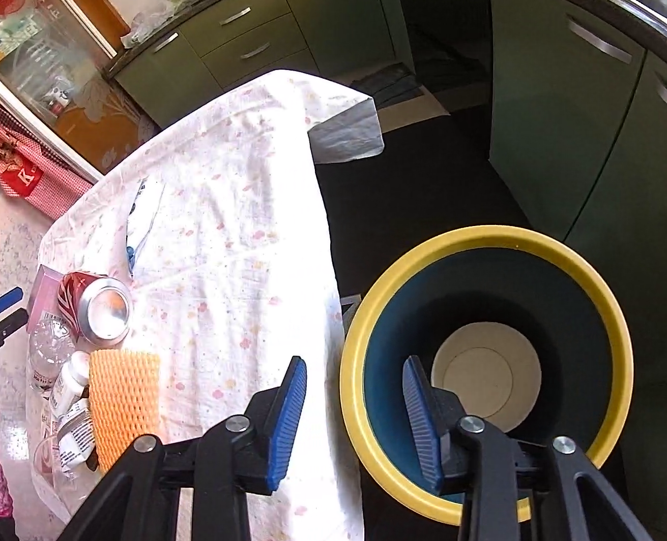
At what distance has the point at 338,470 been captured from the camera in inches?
8.04

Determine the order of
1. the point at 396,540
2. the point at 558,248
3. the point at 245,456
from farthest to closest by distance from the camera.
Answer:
the point at 396,540 → the point at 558,248 → the point at 245,456

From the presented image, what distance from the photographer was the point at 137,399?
0.649ft

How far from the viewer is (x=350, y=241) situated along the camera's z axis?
101.5 centimetres

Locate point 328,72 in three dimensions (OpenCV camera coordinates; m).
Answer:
(-0.041, -1.004, 1.360)

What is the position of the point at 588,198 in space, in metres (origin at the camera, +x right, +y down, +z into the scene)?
(0.500, -0.153, 0.456)

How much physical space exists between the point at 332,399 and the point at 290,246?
0.119 metres

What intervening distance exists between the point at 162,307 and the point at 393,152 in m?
1.061

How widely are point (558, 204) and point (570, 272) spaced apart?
544 mm

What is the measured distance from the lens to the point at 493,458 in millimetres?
57

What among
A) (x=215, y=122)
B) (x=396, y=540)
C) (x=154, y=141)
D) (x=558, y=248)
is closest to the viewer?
(x=558, y=248)

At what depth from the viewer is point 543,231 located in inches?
28.55

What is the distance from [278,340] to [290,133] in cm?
20.0

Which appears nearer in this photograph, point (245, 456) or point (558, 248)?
point (245, 456)

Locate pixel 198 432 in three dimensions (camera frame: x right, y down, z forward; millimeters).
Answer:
(-101, 116, 192)

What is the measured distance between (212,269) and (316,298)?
3.54 inches

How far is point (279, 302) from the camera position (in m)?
0.212

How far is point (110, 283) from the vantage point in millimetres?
235

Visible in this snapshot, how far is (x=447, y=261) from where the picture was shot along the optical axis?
24.8 centimetres

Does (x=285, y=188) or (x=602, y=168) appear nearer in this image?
(x=285, y=188)

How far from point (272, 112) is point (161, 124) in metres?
1.495

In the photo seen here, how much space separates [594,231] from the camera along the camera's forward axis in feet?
1.552

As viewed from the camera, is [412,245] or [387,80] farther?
[387,80]
